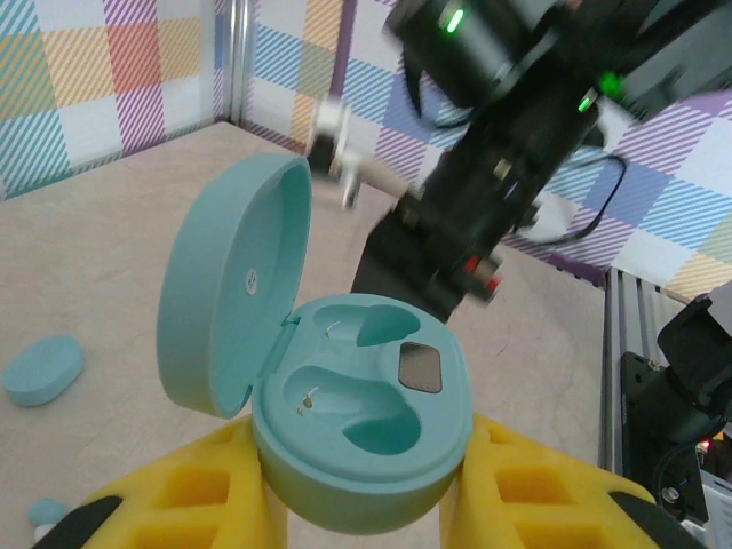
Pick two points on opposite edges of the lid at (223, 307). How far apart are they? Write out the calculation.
True size ~ 5.0 cm
Edges: (194, 409), (268, 154)
Size in the image = sqrt((268 - 194)**2 + (409 - 154)**2) = 266 px
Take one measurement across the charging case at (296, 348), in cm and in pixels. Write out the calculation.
True size ~ 6.3 cm
Edges: (185, 217), (431, 507)
Size in the image = sqrt((431 - 185)**2 + (507 - 217)**2) = 380 px
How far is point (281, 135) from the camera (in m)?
0.874
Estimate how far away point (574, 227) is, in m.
0.722
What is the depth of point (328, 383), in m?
0.087
